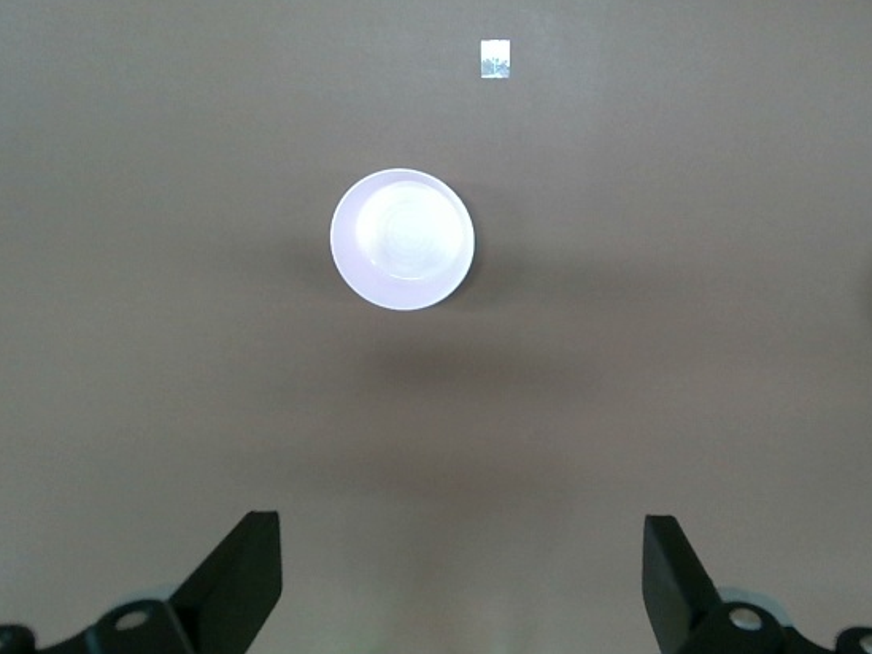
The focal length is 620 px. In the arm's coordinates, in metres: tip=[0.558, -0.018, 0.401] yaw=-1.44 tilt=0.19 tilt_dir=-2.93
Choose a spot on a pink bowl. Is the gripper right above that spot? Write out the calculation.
Pink bowl: at (402, 240)
Where the gripper would land: (484, 239)
Error right in the picture ≈ -0.074 m
Error up in the picture ≈ 0.001 m
Picture right, in the arm's axes = (cos(yaw), sin(yaw)) = (cos(-1.44), sin(-1.44)) = (0.130, -0.991)
Picture up, in the arm's axes = (-sin(yaw), cos(yaw)) = (0.991, 0.130)
Move = error right × picture right + error up × picture up = -0.074 × (0.130, -0.991) + 0.001 × (0.991, 0.130) = (-0.009, 0.073) m
New position = tip + move = (0.558, -0.018) + (-0.009, 0.073) = (0.549, 0.055) m
Distance to move = √((-0.009)² + 0.073²) = 0.074 m
Lined up (within 0.02 m)? 0.074 ≥ 0.02, so no
